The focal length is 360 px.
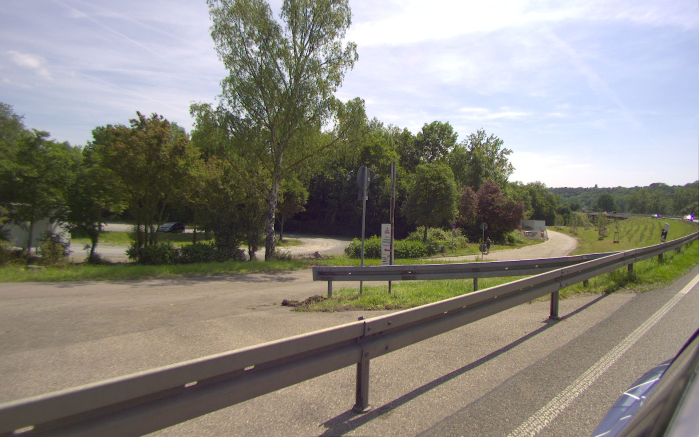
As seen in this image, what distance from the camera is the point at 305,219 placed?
182 feet

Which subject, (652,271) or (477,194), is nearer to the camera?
(652,271)

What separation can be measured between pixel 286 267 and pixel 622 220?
2536 inches

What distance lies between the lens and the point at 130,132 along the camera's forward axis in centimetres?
2221

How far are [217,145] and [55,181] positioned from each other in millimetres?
11349

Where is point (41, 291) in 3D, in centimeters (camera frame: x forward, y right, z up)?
(912, -765, -188)

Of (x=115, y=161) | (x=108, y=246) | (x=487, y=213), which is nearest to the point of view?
(x=115, y=161)

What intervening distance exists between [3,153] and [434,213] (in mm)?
32279

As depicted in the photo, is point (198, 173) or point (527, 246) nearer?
point (198, 173)

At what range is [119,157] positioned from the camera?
68.6 ft

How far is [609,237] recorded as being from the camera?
66731 millimetres

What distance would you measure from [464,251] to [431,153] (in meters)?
25.8

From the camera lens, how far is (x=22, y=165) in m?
19.9

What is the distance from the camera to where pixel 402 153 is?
6339 cm

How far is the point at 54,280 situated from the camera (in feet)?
35.0

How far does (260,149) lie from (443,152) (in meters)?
50.6

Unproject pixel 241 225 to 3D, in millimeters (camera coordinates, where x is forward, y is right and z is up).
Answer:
(25180, -7217, -726)

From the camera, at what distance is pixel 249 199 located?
2763 cm

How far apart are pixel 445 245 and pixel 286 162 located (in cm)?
2605

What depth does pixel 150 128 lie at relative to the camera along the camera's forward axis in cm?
2301

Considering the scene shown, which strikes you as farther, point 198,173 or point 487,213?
point 487,213

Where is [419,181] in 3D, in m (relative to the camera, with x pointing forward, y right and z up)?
(36.25, 7.45, 3.17)

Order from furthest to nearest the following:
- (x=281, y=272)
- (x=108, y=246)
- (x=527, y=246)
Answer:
1. (x=527, y=246)
2. (x=108, y=246)
3. (x=281, y=272)
